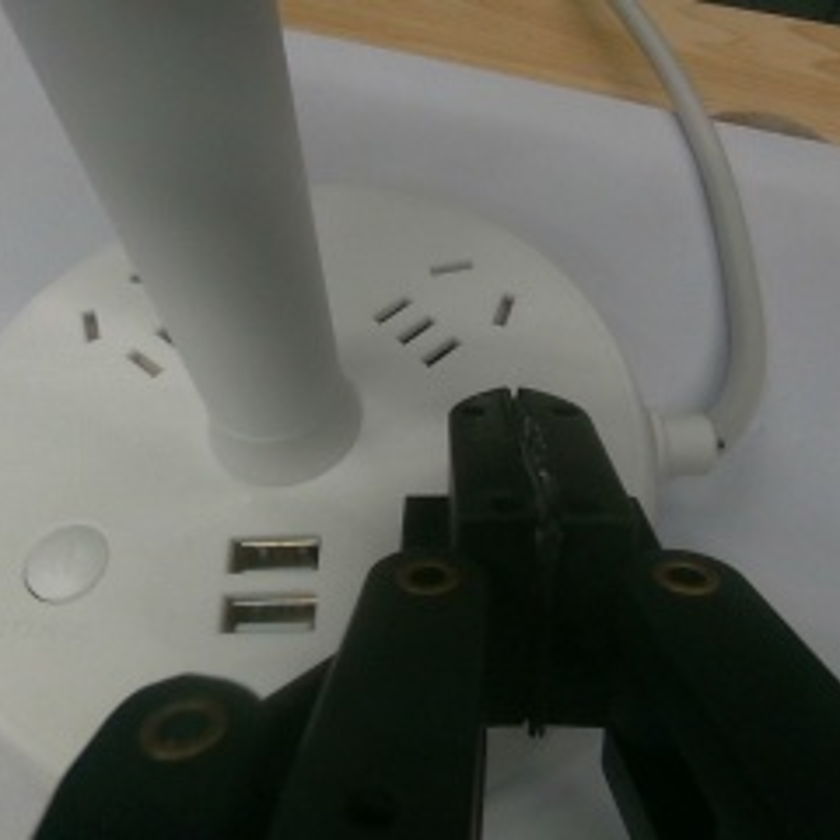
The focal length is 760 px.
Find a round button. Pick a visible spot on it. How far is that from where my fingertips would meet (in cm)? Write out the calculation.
Where the fingertips would meet: pixel (496, 463), depth ≈ 11.2 cm
Round button: pixel (68, 565), depth ≈ 11.0 cm
Forward = object depth − fingertip depth = 11.0 − 11.2 = -0.2 cm
Right of the fingertips ≈ -6.2 cm
Down from the fingertips ≈ 1.5 cm
Total distance = √(forward² + right² + down²) = √((-0.2)² + (-6.2)² + 1.5²) = 6.4 cm
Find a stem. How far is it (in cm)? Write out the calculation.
Position in the image: (187, 211)
Opposite edges: (127, 253), (304, 167)
Span in the image = √((304 − 127)² + (253 − 167)²) = 197 px
True span ≈ 2.1 cm
Distance = focal length × true span / span in the image = 760 × 2.1 / 197 = 8.1 cm
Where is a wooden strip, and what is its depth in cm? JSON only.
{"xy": [817, 78], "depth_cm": 25.4}
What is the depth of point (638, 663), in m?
0.069
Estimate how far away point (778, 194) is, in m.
0.193
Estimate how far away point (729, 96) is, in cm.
25.0
